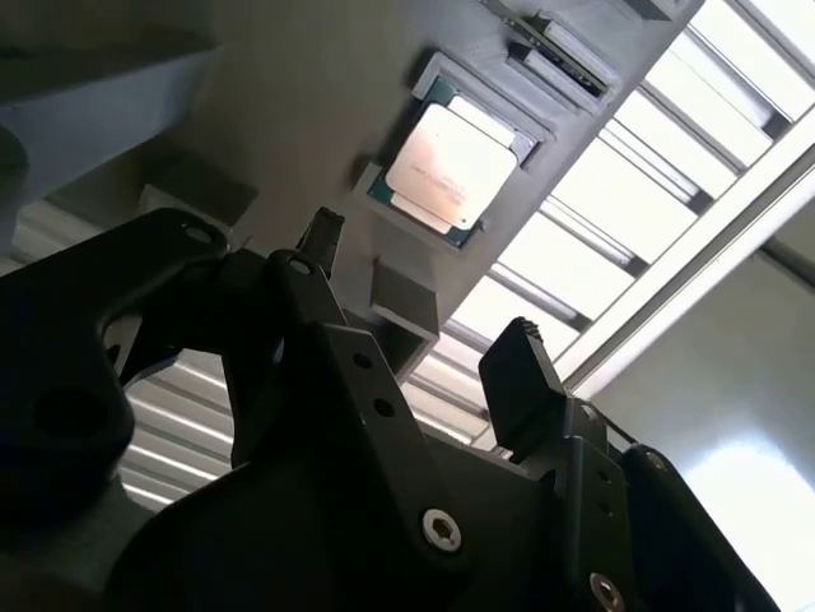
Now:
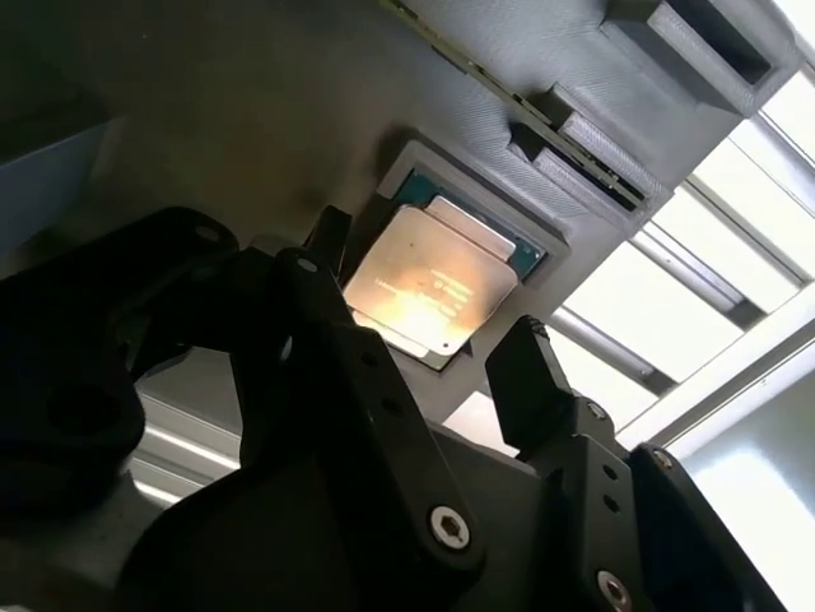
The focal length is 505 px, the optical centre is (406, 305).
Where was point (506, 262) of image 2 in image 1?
[508, 148]
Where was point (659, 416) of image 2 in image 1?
[634, 298]
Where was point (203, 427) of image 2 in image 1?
hidden
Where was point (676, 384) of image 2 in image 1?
[648, 265]
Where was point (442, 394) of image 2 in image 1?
[461, 272]
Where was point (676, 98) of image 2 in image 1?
[628, 17]
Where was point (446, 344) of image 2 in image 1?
[464, 220]
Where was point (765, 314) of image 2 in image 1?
[714, 200]
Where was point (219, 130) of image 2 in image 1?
[292, 54]
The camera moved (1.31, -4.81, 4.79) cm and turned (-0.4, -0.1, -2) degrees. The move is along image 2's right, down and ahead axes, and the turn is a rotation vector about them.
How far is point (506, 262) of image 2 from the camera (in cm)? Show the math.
In image 1: (508, 148)
Lens distortion: small
With the camera's turn undone = (508, 148) rotated by (0.4, 0.1, 2) degrees = (515, 148)
Shift in y = 148 - 262 = -114 px
Pixels from centre = 148 - 305 = -157 px
Depth = (focal length · move down - pixels from centre · move ahead) / shift = (505 · (-4.81) - (-157) · 4.79) / (-114) = (-2429.05 - (-752.03)) / (-114) = -1677.02 / (-114) = 14.7 cm
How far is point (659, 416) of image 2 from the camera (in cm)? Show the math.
In image 1: (634, 298)
Lens distortion: small
With the camera's turn undone = (634, 298) rotated by (0.4, 0.1, 2) degrees = (635, 302)
Shift in y = 302 - 416 = -114 px
Pixels from centre = 302 - 305 = -3 px
Depth = (focal length · move down - pixels from centre · move ahead) / shift = (505 · (-4.81) - (-3) · 4.79) / (-114) = (-2429.05 - (-14.37)) / (-114) = -2414.68 / (-114) = 21.2 cm
